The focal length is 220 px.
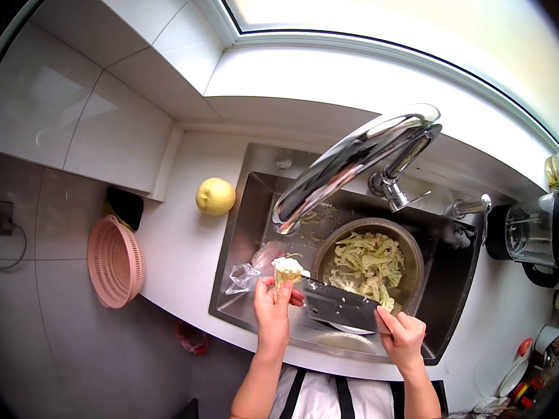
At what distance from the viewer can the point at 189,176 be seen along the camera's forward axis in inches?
21.58

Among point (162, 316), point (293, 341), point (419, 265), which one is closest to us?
point (293, 341)

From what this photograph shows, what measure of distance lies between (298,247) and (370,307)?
35.8cm

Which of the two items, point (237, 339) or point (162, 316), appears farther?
point (162, 316)

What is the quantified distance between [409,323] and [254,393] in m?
0.302

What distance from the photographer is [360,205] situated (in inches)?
25.72

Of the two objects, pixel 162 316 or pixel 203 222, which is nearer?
pixel 203 222

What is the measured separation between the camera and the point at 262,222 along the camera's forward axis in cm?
70.5

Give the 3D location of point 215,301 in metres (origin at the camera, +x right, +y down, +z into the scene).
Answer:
(-0.162, 0.235, 0.496)

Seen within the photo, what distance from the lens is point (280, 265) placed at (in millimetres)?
354

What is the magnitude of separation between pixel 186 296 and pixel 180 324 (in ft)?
2.354

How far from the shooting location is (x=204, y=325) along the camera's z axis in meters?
0.497

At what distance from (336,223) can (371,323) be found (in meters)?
0.403

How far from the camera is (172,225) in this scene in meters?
0.558

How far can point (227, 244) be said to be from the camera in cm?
50.7

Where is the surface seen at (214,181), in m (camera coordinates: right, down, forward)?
(-0.145, -0.063, 0.467)

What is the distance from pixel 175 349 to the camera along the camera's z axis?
1032mm

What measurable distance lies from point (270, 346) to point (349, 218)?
0.461m

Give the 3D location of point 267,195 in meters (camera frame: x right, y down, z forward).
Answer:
(-0.038, -0.044, 0.696)

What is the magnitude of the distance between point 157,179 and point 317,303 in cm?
51.4

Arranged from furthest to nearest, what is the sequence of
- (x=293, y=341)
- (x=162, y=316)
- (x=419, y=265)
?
(x=162, y=316)
(x=419, y=265)
(x=293, y=341)

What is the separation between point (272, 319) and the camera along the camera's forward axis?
31.2cm
